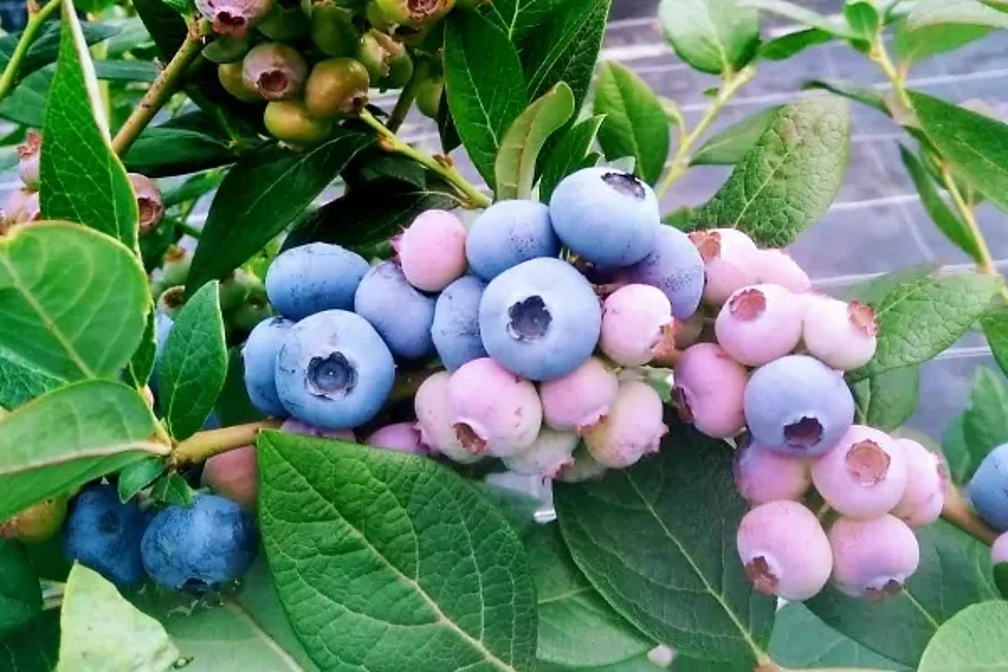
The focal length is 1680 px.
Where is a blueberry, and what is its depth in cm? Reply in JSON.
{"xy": [540, 320], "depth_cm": 22.5}
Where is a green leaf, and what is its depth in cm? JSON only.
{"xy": [671, 548], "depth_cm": 26.4}
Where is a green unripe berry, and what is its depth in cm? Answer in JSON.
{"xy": [294, 123], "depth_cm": 27.5}
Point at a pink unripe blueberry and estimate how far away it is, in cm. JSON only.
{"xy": [493, 409], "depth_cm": 22.9}
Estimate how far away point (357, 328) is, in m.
0.236
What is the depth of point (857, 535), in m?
0.244
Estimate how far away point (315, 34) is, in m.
0.267
